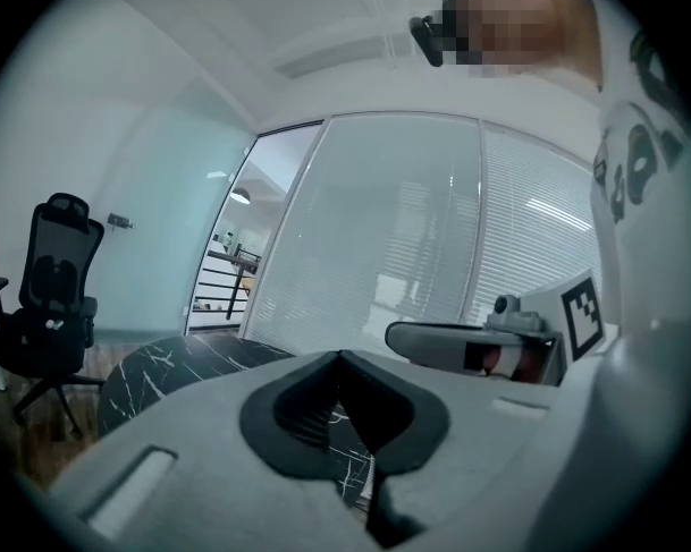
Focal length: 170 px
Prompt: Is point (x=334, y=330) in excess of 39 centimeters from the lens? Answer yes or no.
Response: Yes.

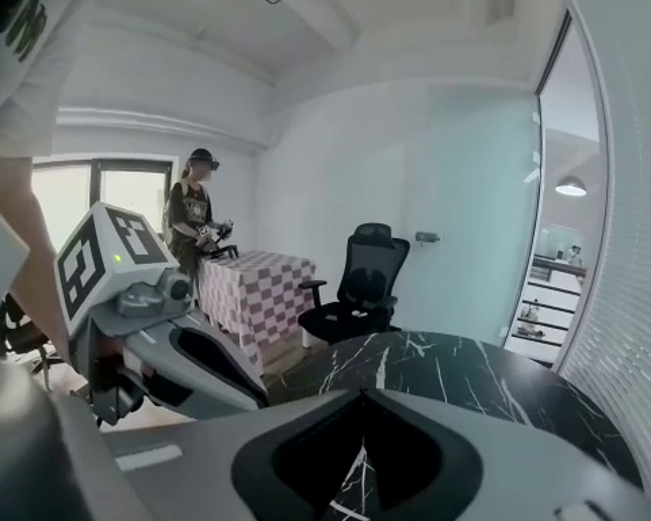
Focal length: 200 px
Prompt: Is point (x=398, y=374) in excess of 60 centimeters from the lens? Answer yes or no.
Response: No.

